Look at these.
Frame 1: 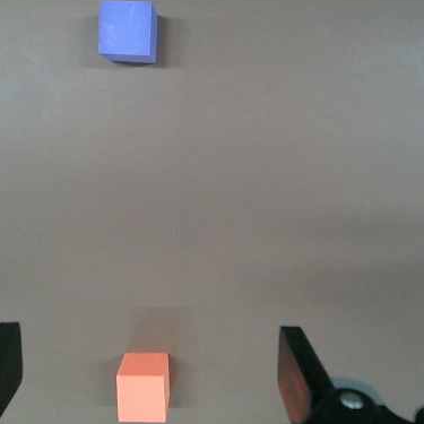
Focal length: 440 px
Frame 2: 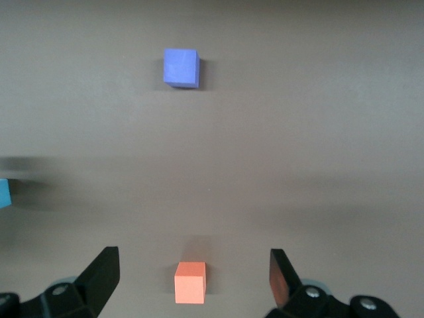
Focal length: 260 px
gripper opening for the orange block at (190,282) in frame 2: 7 centimetres
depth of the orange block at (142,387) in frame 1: 55 centimetres
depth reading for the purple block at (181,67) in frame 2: 47 centimetres
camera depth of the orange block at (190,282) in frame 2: 54 centimetres
